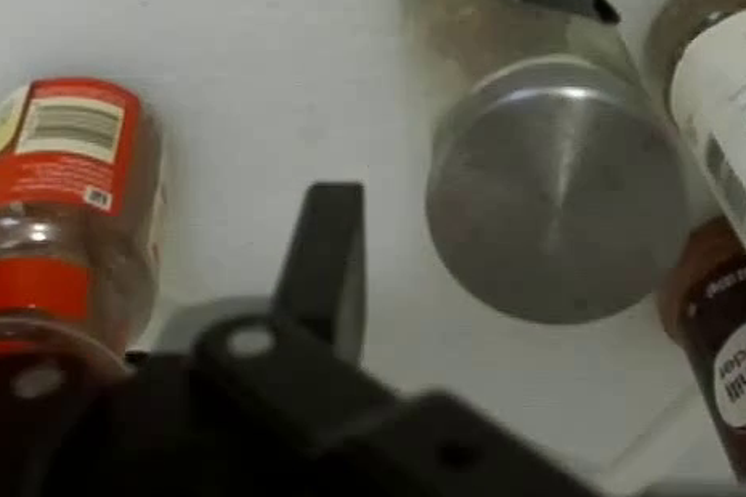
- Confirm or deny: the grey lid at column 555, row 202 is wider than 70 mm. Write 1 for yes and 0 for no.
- 0
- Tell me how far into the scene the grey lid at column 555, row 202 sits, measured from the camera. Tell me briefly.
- 195 mm.
